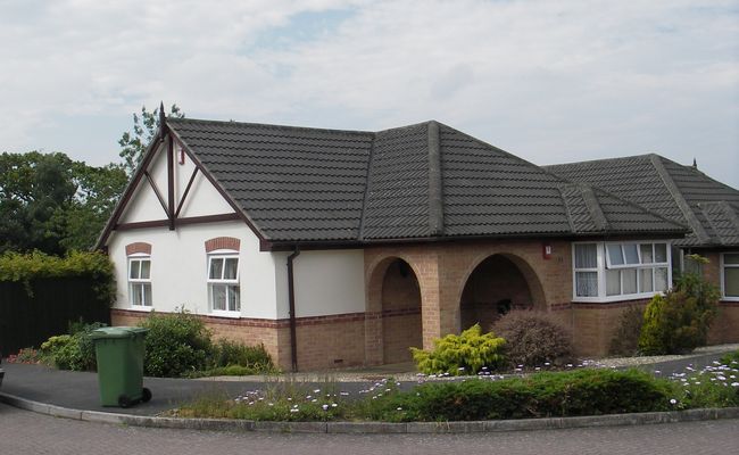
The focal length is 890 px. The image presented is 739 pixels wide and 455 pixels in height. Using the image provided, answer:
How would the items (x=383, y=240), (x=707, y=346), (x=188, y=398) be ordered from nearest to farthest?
(x=188, y=398)
(x=383, y=240)
(x=707, y=346)

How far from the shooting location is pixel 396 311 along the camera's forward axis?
20078mm

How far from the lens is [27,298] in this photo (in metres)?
22.0

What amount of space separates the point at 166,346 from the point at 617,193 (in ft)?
49.6

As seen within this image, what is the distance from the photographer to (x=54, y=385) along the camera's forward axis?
15750mm

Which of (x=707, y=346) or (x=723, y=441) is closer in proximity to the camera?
(x=723, y=441)

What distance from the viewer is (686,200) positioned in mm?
25219

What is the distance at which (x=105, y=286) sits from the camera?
2384 centimetres

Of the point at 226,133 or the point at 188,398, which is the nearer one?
the point at 188,398

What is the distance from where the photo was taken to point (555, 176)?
21641 millimetres

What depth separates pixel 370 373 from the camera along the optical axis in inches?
695

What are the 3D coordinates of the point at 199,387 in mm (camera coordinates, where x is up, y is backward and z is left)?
(-2623, -14578, 2791)

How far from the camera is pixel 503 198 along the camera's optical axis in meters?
20.0

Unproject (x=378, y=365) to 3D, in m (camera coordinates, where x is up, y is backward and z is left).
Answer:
(-3.02, -19.44, -0.19)

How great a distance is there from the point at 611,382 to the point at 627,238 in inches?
360

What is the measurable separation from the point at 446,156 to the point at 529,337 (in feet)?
20.2

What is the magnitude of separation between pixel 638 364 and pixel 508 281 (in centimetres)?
530

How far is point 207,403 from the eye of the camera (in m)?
12.1

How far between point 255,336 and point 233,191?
10.2 ft

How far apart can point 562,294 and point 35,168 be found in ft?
107

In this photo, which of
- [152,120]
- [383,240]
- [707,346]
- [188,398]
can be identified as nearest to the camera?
[188,398]

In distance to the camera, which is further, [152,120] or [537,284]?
[152,120]

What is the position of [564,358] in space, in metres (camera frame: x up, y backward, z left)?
(-2.36, -15.95, -3.50)
